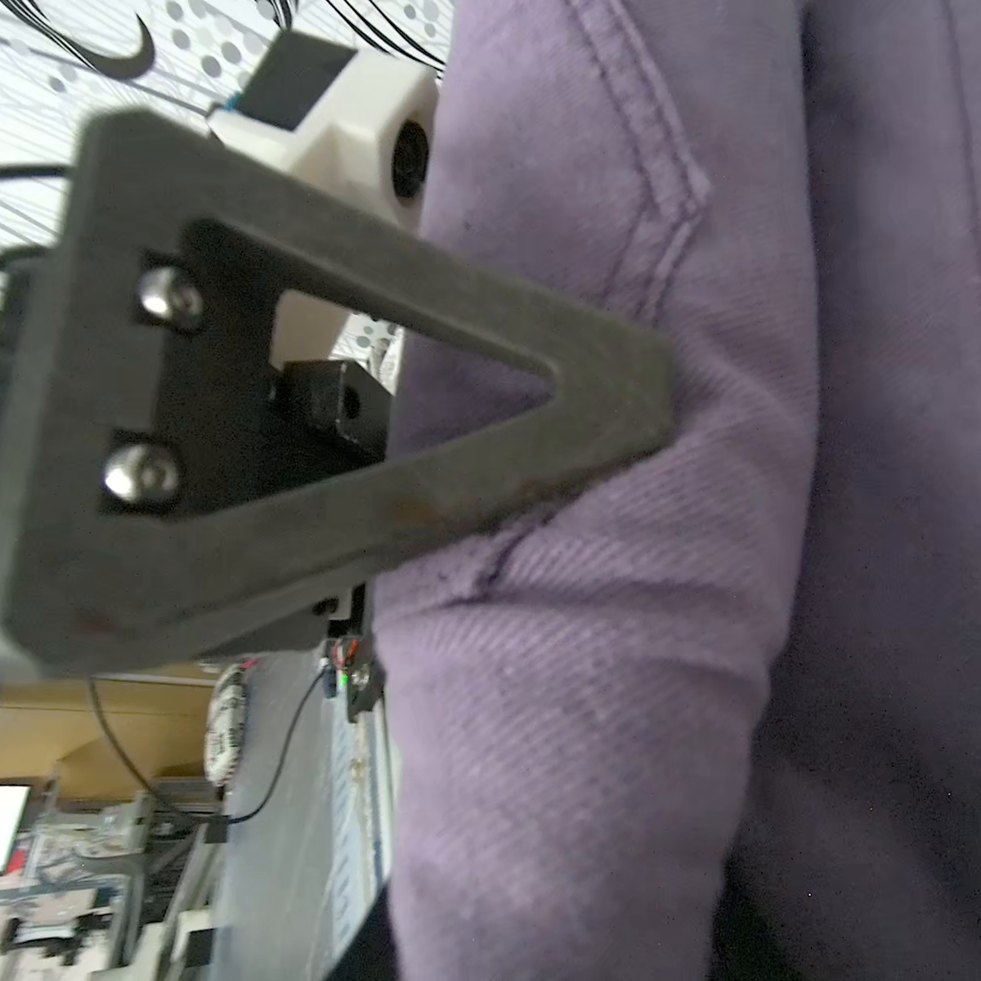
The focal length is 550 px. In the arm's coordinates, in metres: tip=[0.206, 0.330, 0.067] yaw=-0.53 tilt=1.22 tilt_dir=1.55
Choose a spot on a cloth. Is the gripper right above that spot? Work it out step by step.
Cloth: pixel (782, 145)
Where the gripper would land: (762, 807)
Gap right in the image: about 0.064 m
Gap up in the image: about 0.089 m
Image right, in the arm's axes = (cos(yaw), sin(yaw)) = (cos(-0.53), sin(-0.53)) = (0.863, -0.506)
Image up, in the arm's axes = (-sin(yaw), cos(yaw)) = (0.506, 0.863)
Move = gap right * image right + gap up * image up = 0.064 * (0.863, -0.506) + 0.089 * (0.506, 0.863) = (0.100, 0.044) m
Target = tip + move = (0.206, 0.330) + (0.100, 0.044) = (0.306, 0.374) m
Distance to move = sqrt(0.100^2 + 0.044^2) = 0.109 m
Lined up (within 0.02 m)? 0.109 >= 0.02, so no
